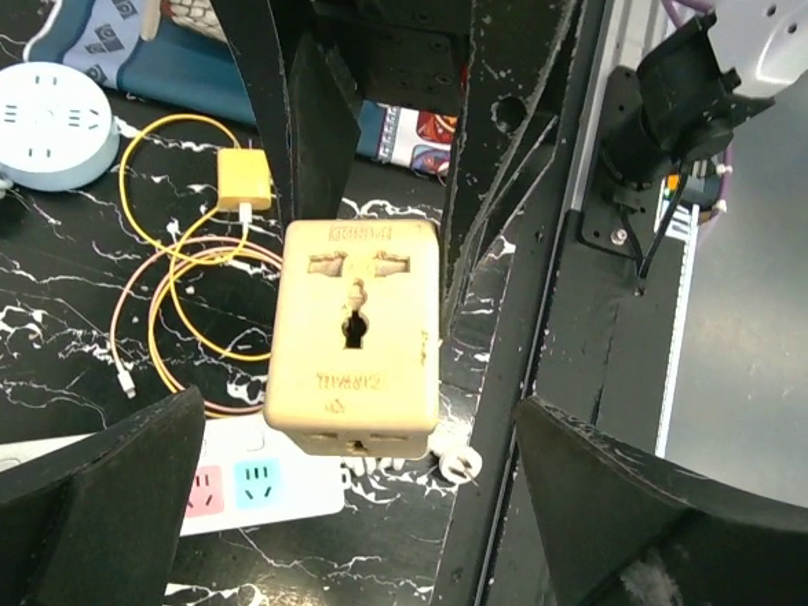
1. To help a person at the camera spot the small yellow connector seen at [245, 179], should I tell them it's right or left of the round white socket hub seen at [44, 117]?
right
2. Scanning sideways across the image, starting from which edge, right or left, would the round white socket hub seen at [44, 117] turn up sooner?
left
